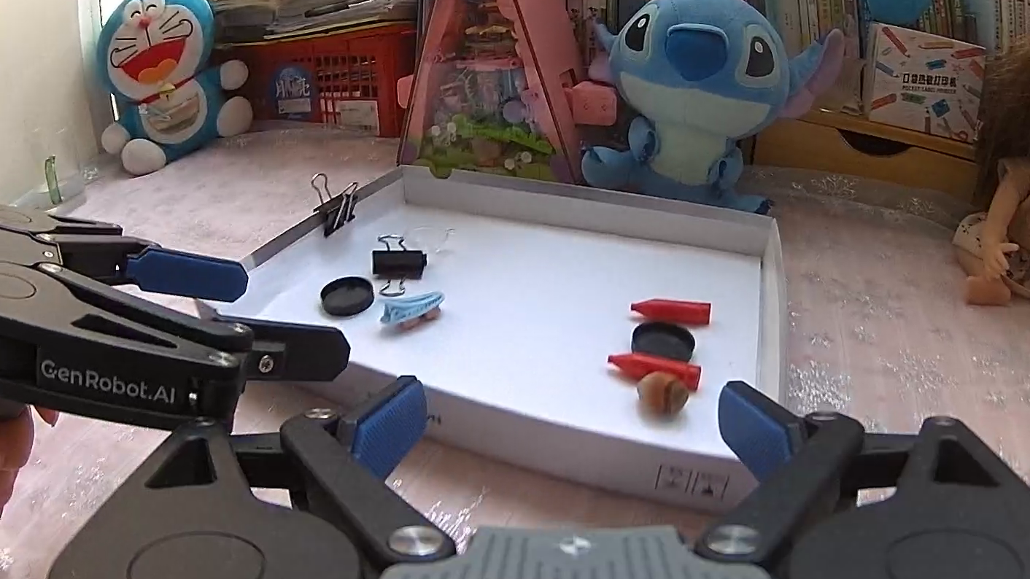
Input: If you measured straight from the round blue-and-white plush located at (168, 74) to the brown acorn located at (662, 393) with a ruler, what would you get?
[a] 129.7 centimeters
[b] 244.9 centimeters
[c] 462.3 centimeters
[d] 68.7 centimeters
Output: [d]
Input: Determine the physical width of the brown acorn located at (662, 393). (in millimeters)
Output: 23 millimeters
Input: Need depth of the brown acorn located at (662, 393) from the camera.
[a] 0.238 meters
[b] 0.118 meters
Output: [a]
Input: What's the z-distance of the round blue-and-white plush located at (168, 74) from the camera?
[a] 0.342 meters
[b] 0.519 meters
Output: [b]
